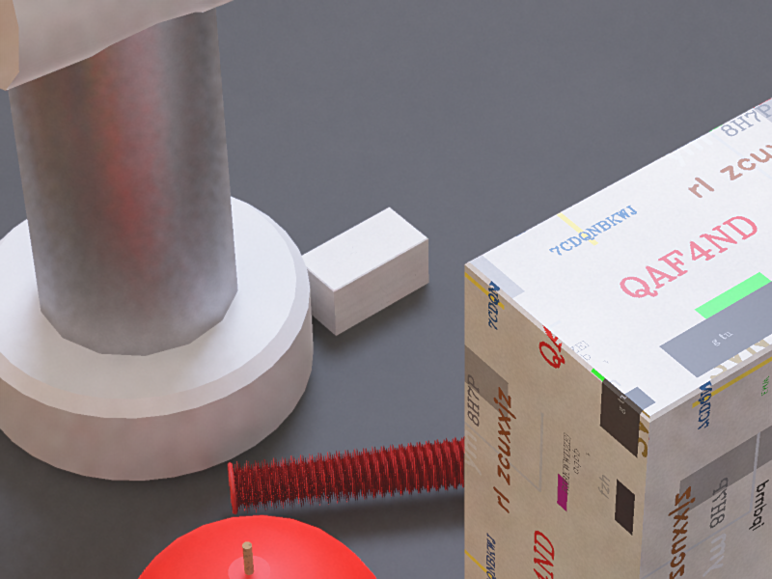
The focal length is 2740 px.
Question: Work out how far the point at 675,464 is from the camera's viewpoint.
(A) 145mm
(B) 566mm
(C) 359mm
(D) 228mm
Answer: (B) 566mm

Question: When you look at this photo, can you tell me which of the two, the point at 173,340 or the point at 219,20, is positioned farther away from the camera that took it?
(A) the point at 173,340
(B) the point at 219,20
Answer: (B) the point at 219,20

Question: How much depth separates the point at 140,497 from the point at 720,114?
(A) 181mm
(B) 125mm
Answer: (B) 125mm

